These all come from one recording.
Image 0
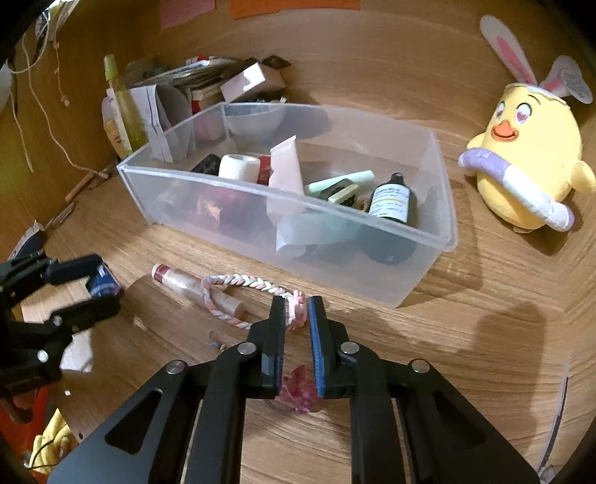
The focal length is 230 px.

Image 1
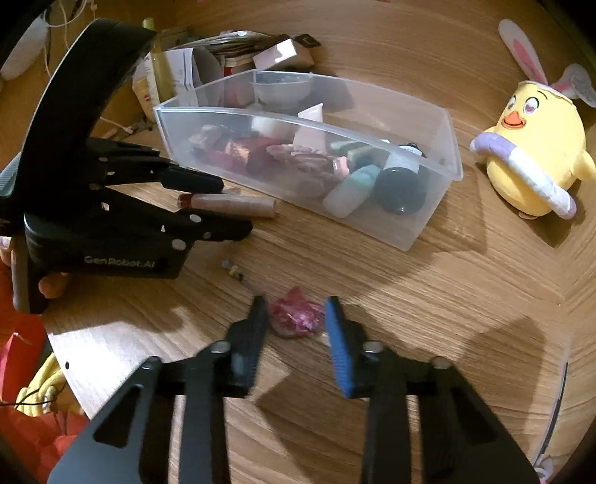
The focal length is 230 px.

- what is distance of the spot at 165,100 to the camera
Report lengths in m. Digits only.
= 0.293
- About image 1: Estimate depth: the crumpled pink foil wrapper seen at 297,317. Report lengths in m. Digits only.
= 0.124
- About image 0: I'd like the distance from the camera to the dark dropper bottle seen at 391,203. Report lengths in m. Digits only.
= 0.149
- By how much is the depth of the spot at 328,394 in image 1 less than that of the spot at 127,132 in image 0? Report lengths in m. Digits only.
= 0.165
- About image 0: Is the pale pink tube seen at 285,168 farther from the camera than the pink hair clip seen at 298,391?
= Yes.
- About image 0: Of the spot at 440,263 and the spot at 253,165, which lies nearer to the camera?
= spot at 440,263
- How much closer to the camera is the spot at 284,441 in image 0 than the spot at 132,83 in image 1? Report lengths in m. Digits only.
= 0.212
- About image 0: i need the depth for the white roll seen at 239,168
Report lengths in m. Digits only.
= 0.195
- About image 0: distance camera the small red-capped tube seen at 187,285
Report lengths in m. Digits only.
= 0.149
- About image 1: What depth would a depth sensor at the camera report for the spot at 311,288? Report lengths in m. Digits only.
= 0.139
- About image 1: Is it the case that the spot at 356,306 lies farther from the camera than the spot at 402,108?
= No.
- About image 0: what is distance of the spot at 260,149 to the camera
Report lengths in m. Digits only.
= 0.279
